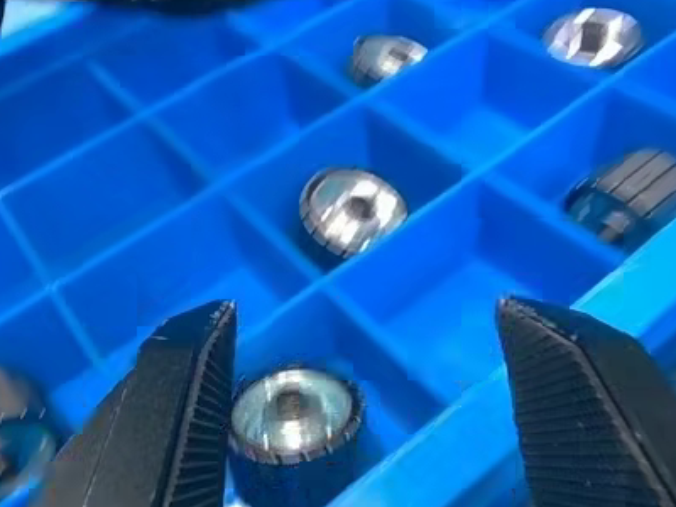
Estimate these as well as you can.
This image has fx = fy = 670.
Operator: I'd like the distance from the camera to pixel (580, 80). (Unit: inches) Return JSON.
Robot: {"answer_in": 8.3}
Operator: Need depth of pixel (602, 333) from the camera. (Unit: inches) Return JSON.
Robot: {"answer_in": 3.3}
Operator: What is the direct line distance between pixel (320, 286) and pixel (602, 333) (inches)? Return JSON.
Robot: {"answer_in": 3.4}
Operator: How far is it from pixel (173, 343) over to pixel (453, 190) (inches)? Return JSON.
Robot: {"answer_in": 4.6}
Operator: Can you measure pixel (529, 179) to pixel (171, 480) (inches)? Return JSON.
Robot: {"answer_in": 6.3}
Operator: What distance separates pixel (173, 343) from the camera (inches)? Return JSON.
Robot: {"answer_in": 3.2}
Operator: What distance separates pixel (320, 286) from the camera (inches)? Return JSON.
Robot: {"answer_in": 6.4}
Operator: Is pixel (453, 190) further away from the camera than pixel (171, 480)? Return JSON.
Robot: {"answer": true}
